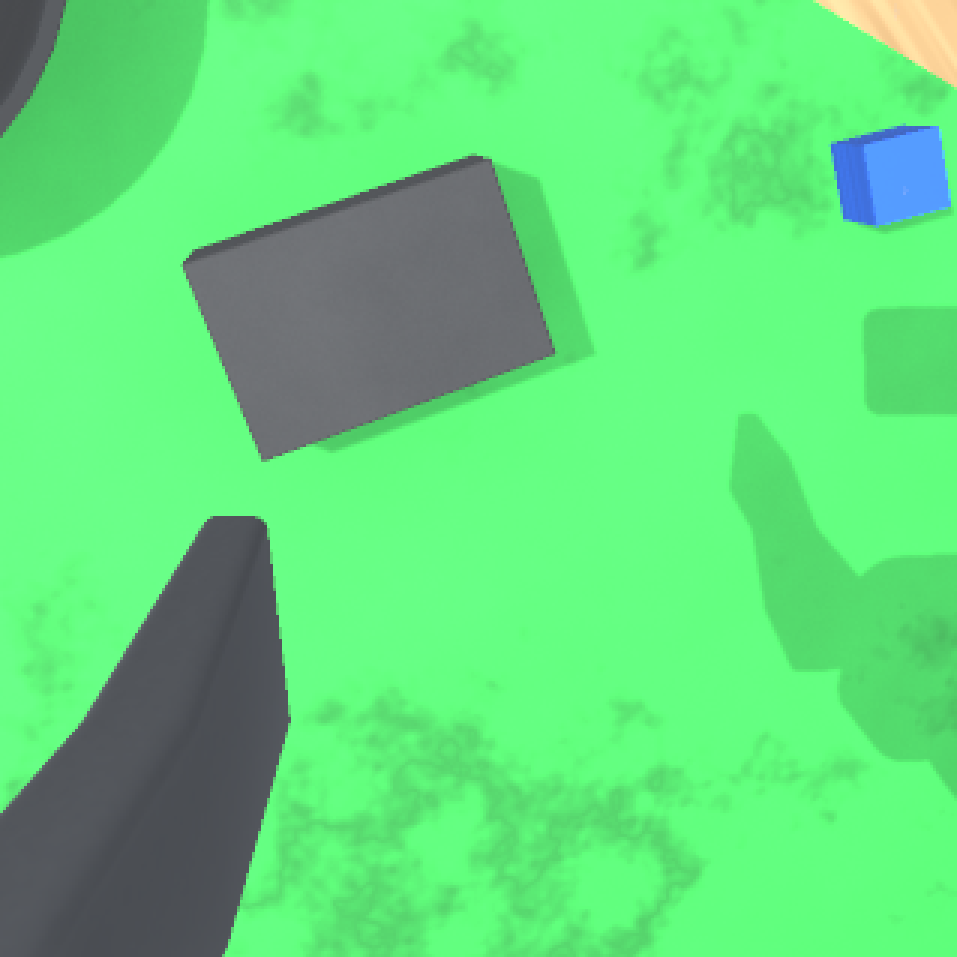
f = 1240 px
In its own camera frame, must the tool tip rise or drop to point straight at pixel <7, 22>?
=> up
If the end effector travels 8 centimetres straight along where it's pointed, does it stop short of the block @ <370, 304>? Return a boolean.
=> true
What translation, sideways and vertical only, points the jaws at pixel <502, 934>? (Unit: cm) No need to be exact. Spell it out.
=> left: two centimetres / down: twenty-two centimetres
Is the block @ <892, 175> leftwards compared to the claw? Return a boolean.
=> false
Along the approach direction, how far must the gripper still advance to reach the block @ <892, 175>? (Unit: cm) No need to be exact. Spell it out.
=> twenty centimetres
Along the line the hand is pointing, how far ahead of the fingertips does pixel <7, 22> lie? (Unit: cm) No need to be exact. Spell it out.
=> eighteen centimetres
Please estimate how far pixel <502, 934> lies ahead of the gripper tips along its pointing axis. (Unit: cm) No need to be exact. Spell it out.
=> sixteen centimetres
